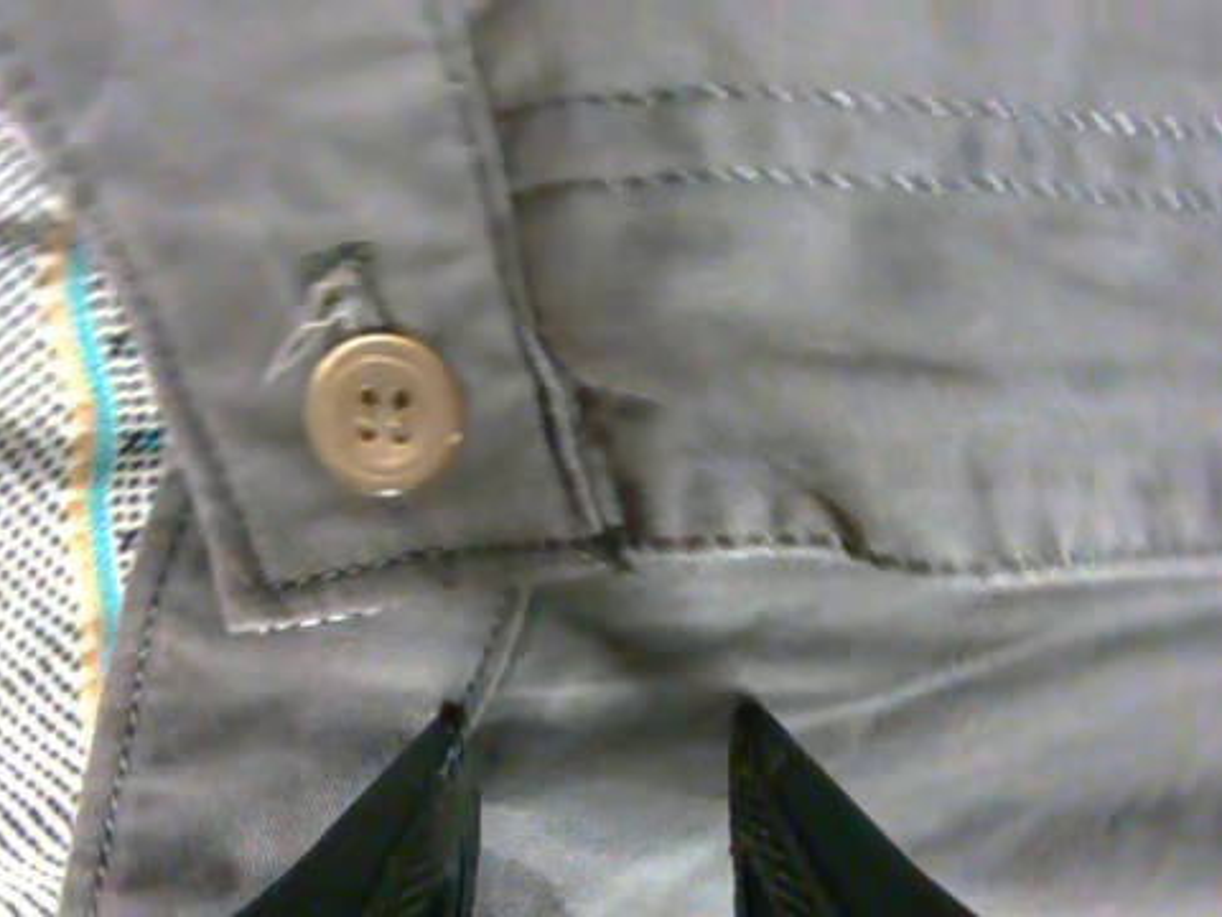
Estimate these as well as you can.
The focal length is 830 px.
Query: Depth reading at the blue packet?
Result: No blue packet visible
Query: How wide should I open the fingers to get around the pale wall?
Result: Not in frame
